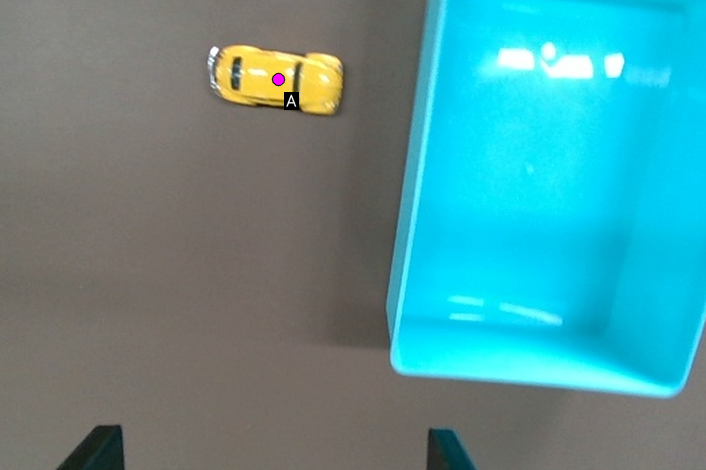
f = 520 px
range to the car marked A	42.3 centimetres
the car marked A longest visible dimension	11.7 centimetres
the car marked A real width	4.4 centimetres
